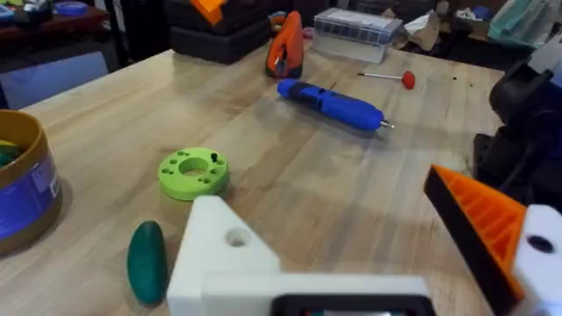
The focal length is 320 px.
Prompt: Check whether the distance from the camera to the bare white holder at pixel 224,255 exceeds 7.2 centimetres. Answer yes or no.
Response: yes

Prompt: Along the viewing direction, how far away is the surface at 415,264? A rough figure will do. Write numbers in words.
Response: thirty-four centimetres

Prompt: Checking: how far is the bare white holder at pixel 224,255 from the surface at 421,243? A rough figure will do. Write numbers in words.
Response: thirty centimetres

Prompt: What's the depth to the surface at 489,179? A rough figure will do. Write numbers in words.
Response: forty-four centimetres

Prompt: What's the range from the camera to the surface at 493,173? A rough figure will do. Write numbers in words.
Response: forty-four centimetres

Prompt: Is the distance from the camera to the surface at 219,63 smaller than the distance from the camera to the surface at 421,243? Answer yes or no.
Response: no

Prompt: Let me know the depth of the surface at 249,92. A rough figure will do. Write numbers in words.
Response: sixty-three centimetres

